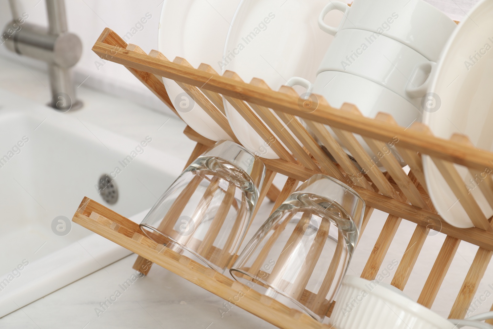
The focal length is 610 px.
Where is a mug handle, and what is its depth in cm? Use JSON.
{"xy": [420, 72], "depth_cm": 45.5}
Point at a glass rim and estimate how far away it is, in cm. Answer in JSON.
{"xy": [275, 290], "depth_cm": 45.8}
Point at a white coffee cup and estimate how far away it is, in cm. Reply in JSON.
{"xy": [364, 102], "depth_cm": 45.4}
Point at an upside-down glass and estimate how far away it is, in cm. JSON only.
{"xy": [304, 246], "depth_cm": 47.1}
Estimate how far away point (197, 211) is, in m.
0.51
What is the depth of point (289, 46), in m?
0.57
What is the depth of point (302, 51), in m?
0.57
